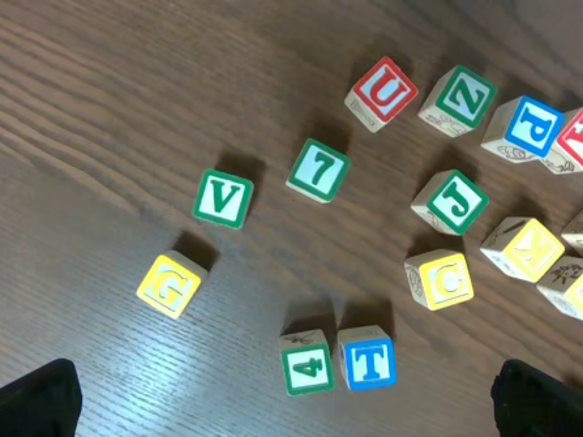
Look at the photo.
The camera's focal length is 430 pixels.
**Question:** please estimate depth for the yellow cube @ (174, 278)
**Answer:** 25.7 cm.

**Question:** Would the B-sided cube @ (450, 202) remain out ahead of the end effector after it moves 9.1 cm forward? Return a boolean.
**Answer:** True

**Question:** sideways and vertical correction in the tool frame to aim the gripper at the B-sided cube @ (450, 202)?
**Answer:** It's 10.3 cm right and 2.4 cm down.

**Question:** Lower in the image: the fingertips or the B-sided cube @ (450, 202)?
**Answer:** In the image, the fingertips appear lower than the B-sided cube @ (450, 202).

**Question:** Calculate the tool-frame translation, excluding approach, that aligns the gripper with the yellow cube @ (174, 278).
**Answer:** Shift 6.6 cm left and 6.4 cm down.

